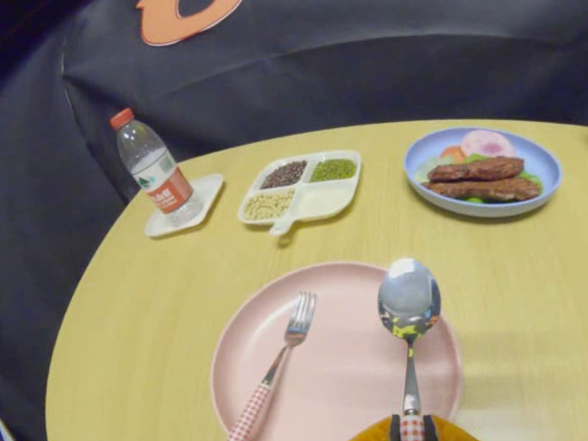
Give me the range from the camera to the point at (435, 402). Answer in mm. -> The depth is 178 millimeters.
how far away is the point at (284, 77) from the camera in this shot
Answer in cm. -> I'd say 64.7 centimeters.
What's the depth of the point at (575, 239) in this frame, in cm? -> Estimated at 25.0 centimeters.
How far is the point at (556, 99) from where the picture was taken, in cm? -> That's 49.6 centimeters.
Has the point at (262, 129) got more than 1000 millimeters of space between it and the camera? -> no
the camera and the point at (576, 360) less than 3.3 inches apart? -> no
